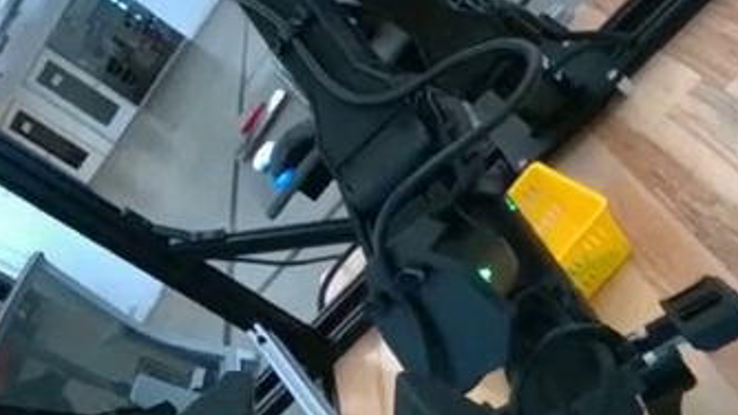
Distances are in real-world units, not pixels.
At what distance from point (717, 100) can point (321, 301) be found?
0.479 m

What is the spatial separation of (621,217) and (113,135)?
15.075 ft

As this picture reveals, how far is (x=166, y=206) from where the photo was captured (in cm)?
471.2

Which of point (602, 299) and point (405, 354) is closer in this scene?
point (405, 354)

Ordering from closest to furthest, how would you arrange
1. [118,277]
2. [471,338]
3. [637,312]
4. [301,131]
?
[471,338]
[637,312]
[301,131]
[118,277]

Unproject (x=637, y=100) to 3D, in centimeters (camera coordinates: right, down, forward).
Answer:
(23.0, -9.1, 68.0)

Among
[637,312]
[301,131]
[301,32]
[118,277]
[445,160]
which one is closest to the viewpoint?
[445,160]

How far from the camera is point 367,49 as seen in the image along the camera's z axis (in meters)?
0.412

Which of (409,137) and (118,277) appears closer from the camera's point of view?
(409,137)

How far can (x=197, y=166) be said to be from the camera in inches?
186.83

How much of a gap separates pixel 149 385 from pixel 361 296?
40.58 inches

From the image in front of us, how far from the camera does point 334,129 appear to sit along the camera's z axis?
40.9 cm

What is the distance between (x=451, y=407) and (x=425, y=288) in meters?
0.251

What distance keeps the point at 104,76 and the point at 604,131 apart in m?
4.555

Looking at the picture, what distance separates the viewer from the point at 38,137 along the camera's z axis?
180.23 inches

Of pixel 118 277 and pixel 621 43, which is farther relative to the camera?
pixel 118 277

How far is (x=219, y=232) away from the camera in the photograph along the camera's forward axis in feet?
2.442

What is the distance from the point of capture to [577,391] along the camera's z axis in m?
0.360

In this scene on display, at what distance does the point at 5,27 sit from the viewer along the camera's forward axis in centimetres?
444.2

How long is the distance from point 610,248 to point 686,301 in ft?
0.474

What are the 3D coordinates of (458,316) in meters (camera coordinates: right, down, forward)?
(0.040, 0.051, 0.337)

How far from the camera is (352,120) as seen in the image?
40.4 centimetres

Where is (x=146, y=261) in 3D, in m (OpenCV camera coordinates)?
(-0.230, 0.055, 0.716)
